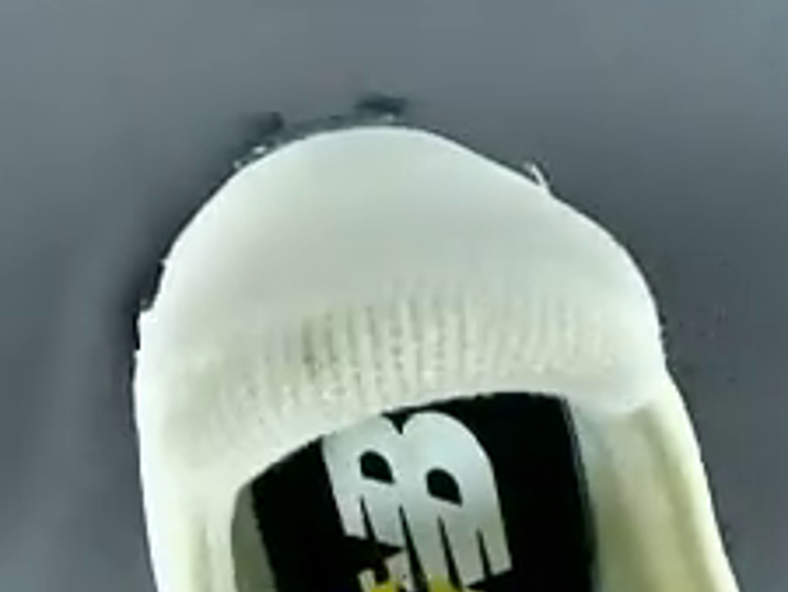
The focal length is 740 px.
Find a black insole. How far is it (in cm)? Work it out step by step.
Position in the image: (460, 495)
Edge pixels: (260, 525), (590, 525)
Span in the image = 590 − 260 = 330 px
True span ≈ 6.1 cm
Distance = focal length × true span ÷ span in the image = 740 × 6.1 ÷ 330 = 13.7 cm
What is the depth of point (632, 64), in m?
0.174
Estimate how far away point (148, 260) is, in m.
0.157
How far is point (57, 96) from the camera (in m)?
0.152
